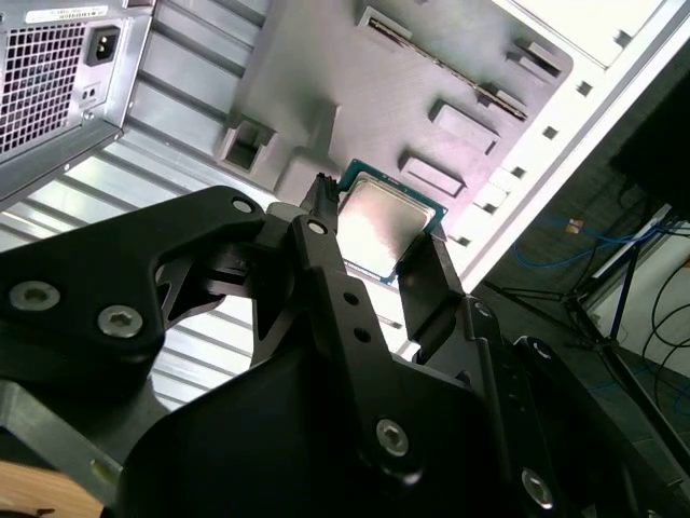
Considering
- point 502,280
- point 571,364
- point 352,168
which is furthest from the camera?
point 571,364

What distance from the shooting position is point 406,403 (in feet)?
0.246

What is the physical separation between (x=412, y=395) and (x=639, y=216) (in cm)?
154.8

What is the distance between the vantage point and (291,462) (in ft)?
0.207

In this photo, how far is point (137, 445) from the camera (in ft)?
0.200

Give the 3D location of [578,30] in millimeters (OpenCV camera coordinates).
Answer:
(173, -166, 312)

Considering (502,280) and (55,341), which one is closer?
(55,341)

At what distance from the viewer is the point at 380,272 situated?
0.162 meters

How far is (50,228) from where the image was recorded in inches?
15.96

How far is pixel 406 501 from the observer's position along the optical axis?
0.064 m

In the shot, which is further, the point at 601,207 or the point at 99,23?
the point at 601,207

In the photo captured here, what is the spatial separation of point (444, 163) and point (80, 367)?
1.106 ft

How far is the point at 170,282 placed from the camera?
0.096 m

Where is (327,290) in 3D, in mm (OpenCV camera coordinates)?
(-4, 7, 91)

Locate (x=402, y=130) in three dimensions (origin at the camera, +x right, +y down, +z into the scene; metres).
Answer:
(0.048, -0.102, 0.347)

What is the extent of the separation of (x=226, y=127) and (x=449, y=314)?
0.943 feet

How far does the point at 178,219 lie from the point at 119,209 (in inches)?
13.66

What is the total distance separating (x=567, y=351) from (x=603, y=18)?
154.1 cm

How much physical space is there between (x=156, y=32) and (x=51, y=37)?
0.101 meters

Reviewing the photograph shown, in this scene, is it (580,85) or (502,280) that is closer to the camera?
(580,85)

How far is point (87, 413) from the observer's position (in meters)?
0.064

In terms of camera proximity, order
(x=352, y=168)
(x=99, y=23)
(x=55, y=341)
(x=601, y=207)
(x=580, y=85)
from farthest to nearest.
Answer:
(x=601, y=207) > (x=580, y=85) > (x=99, y=23) > (x=352, y=168) > (x=55, y=341)

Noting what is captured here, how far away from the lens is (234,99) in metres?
0.338
